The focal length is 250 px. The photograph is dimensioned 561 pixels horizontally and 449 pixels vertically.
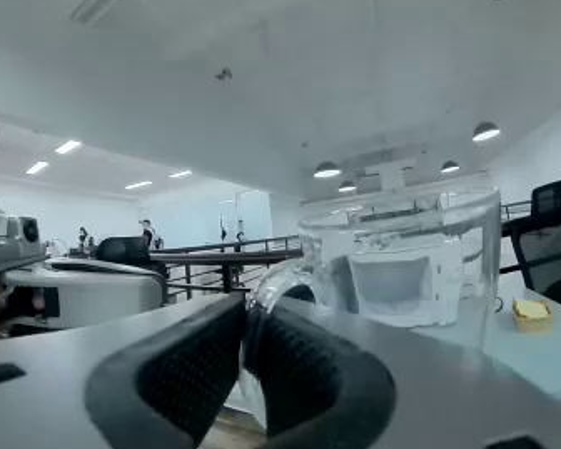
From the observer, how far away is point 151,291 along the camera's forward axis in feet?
0.49

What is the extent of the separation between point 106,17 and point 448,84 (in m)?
5.46

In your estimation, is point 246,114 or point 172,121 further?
point 246,114

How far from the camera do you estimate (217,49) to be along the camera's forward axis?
261.0 cm

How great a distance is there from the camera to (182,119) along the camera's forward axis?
10.185ft

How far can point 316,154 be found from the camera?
5.97 meters

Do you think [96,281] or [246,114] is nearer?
[96,281]

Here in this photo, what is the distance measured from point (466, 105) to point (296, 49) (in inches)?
166.49

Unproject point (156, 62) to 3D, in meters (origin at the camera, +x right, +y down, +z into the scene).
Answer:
(-1.538, -1.946, 2.445)

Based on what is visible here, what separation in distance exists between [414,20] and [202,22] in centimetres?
276.0

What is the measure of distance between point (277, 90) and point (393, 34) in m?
1.93

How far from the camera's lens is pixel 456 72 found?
11.289 feet

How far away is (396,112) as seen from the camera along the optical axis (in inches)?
183.12

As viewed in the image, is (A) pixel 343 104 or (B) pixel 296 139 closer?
(A) pixel 343 104

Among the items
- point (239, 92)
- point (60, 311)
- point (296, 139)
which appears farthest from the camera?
point (296, 139)

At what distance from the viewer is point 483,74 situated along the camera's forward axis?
3.44 m

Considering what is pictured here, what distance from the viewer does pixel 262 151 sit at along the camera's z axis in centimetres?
494.8

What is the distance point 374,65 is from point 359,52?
17.80 inches

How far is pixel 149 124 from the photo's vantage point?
272.7 centimetres

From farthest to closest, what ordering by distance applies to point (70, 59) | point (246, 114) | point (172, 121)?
point (246, 114), point (172, 121), point (70, 59)

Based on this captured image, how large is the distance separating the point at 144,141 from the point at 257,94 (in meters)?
1.94

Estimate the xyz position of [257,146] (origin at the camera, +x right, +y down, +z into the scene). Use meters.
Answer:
(-0.442, -1.553, 4.819)

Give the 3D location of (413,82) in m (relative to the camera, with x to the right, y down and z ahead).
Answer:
(2.421, -2.384, 3.737)
